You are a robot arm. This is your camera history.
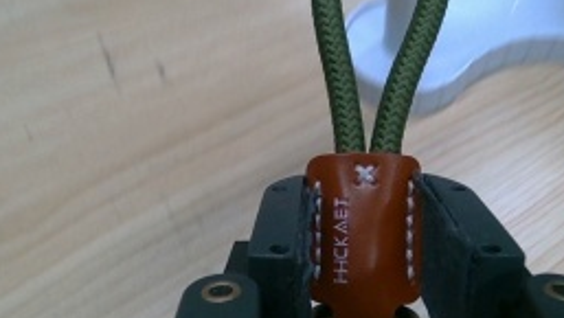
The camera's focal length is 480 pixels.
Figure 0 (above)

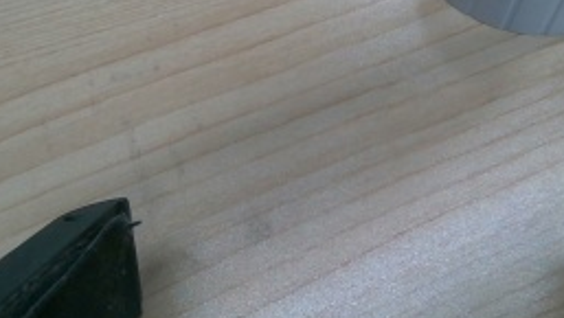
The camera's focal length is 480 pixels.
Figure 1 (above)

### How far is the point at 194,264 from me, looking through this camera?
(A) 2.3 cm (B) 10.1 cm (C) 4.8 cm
(B) 10.1 cm

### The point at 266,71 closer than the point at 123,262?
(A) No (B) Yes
(A) No

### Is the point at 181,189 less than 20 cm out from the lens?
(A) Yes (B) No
(A) Yes

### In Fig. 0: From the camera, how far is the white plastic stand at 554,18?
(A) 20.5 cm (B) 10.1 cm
(A) 20.5 cm

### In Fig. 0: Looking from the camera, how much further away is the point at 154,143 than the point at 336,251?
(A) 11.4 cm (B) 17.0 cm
(A) 11.4 cm

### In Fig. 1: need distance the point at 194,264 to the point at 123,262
2.0 cm.

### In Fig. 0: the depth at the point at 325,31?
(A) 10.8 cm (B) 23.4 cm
(A) 10.8 cm

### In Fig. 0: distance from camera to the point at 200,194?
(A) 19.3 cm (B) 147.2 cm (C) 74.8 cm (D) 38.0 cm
(A) 19.3 cm

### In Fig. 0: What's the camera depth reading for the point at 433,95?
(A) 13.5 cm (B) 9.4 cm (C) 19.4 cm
(C) 19.4 cm

